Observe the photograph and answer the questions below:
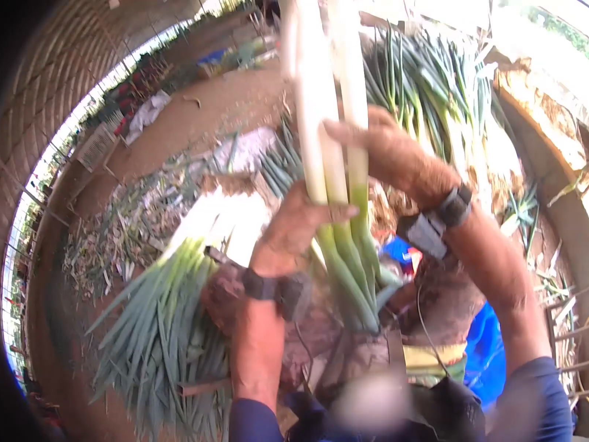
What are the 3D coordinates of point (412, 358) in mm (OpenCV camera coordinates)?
(228, 281, 348)

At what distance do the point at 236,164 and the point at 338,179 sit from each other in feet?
4.11

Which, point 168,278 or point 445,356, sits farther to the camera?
point 168,278

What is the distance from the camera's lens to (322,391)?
1.195ft

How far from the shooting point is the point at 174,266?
584 millimetres

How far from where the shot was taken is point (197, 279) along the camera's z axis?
0.58m

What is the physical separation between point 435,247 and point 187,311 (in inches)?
22.11

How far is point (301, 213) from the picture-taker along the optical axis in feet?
0.87

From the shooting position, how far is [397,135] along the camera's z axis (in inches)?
7.76

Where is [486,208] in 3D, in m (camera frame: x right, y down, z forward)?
(0.749, -0.055, 0.654)

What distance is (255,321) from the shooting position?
0.29 m

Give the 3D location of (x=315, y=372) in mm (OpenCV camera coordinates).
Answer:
(34, 321, 400)

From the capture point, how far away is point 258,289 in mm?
291

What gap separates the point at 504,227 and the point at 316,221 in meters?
1.04

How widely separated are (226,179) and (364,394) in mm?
802

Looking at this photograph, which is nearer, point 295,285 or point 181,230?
point 295,285

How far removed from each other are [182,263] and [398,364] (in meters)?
0.61

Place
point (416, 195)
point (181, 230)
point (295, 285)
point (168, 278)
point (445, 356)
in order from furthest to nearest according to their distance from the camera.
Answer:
point (181, 230)
point (168, 278)
point (445, 356)
point (295, 285)
point (416, 195)

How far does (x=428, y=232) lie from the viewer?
22.2 centimetres

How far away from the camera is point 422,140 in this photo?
2.472 ft

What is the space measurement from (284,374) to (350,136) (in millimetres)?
462

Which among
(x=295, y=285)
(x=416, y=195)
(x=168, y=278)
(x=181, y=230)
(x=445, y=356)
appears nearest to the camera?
(x=416, y=195)
